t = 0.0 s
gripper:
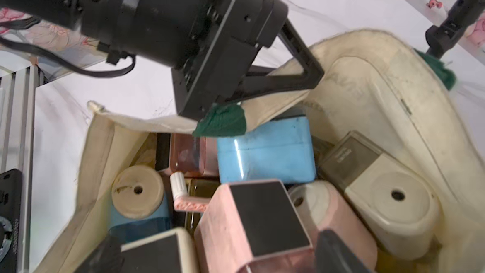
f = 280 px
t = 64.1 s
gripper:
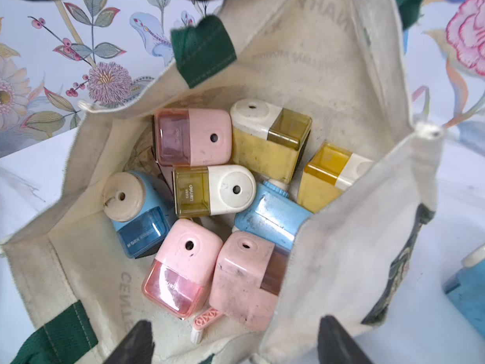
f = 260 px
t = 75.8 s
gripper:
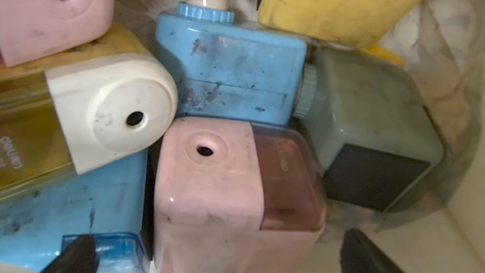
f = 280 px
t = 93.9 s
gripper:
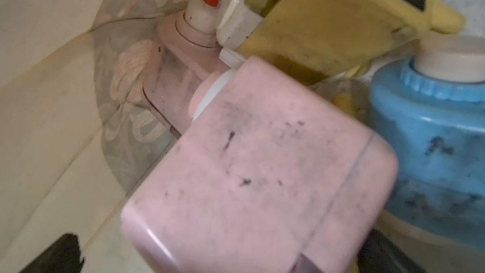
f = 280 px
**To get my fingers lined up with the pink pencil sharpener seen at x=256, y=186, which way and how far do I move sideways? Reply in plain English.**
The sideways correction needed to align the end effector with the pink pencil sharpener seen at x=256, y=186 is 1.2 centimeters right.

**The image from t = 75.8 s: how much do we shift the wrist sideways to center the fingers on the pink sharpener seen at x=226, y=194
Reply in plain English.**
The lateral offset of the pink sharpener seen at x=226, y=194 from the gripper fingertips is 0.5 centimeters right.

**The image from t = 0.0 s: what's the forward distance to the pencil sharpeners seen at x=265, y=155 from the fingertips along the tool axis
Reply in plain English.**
Along the tool axis, the pencil sharpeners seen at x=265, y=155 sit beyond the tool tip by 10.8 centimeters.

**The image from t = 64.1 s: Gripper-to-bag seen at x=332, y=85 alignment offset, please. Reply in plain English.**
Aiming the tool tip at the bag seen at x=332, y=85 without moving forward requires 8.8 centimeters right and 6.0 centimeters up.

